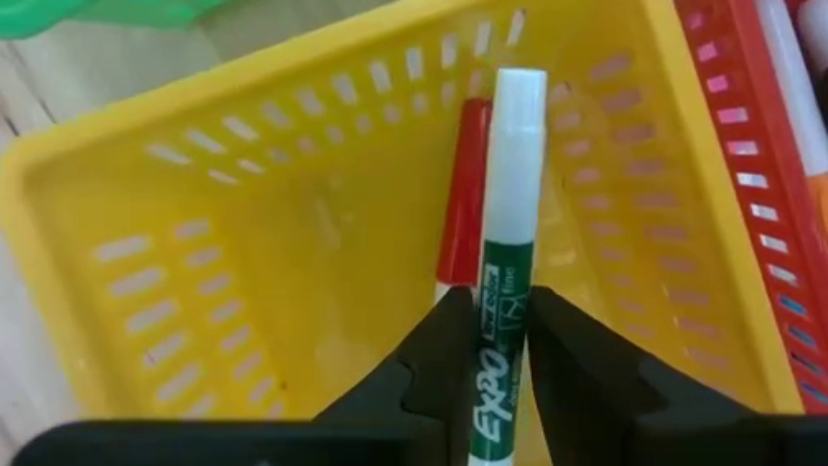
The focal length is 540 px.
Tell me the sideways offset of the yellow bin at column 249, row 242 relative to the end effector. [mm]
Left: 62 millimeters
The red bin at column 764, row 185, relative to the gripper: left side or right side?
Right
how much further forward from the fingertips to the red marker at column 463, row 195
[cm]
Around 3.1 centimeters
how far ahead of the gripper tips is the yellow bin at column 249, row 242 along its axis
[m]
Around 0.031 meters
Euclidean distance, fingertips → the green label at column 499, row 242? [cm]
Around 1.9 centimeters
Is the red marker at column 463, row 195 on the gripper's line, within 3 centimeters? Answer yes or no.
Yes
